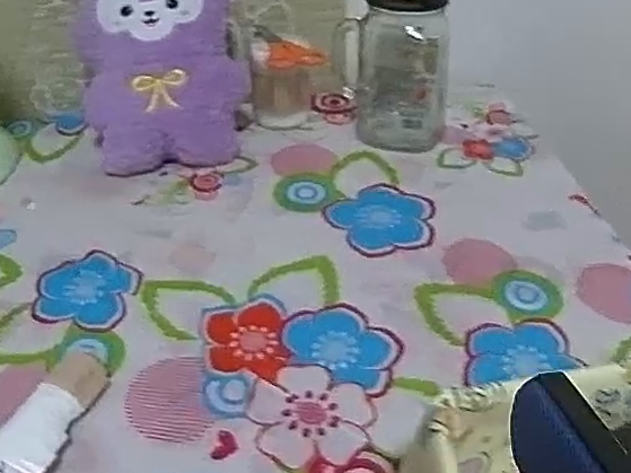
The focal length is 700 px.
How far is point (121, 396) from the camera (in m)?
0.380
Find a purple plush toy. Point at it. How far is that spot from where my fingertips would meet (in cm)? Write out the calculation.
Where the fingertips would meet: pixel (240, 376), depth ≈ 12.9 cm
Purple plush toy: pixel (161, 96), depth ≈ 56.8 cm
Ahead = object depth - fingertip depth = 56.8 - 12.9 = 43.9 cm
Right of the fingertips ≈ -6.1 cm
Down from the fingertips ≈ -10.9 cm
Total distance = √(ahead² + right² + down²) = √(43.9² + (-6.1)² + (-10.9)²) = 45.6 cm
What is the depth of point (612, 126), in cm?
76.7
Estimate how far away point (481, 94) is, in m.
0.690
